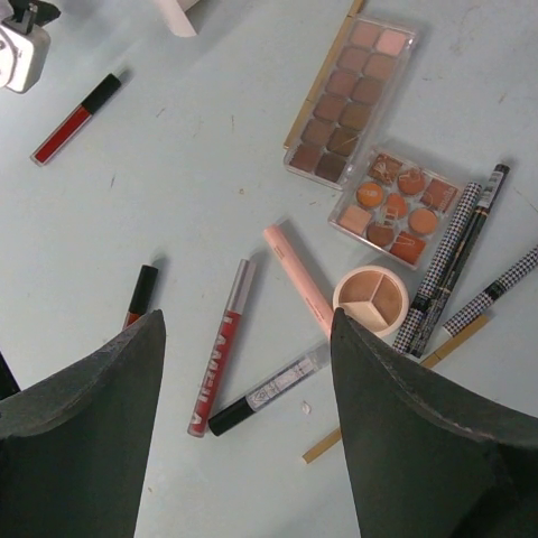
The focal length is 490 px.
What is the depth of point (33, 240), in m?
0.42
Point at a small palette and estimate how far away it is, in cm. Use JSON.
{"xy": [395, 207], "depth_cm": 33.7}
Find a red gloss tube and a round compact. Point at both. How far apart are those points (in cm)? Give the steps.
Red gloss tube: at (222, 346), depth ≈ 34.9 cm
Round compact: at (369, 298), depth ≈ 32.4 cm
Gap in the image plane ≈ 10.6 cm
Depth gap = 34.9 - 32.4 = 2.5 cm
Total distance = √(gap in the image plane² + depth gap²) = √(10.6² + 2.5²) = 10.9 cm
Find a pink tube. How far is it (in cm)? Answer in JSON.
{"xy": [298, 277], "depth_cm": 34.3}
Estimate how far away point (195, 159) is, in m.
0.39
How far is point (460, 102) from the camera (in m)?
0.34
